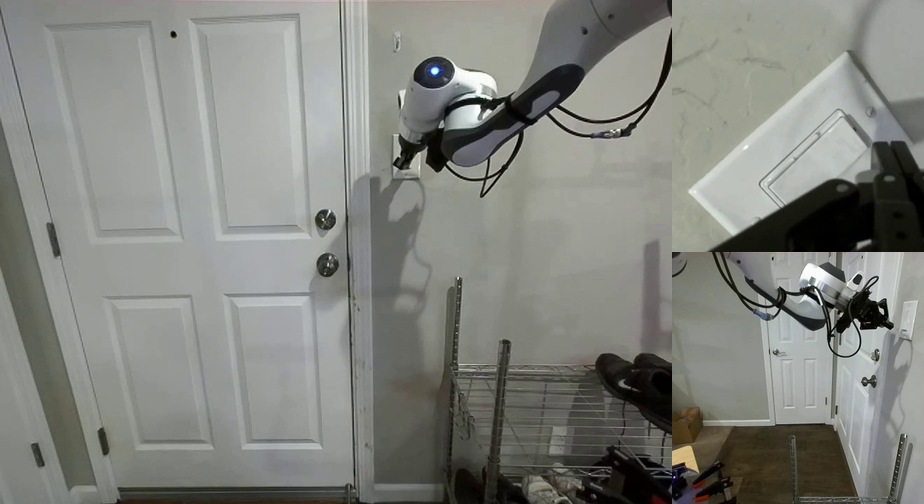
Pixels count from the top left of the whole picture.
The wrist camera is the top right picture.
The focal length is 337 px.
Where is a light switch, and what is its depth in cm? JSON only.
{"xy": [773, 143], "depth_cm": 20.4}
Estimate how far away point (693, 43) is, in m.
0.179
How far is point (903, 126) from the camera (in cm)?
24.4
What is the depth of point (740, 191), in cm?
19.8
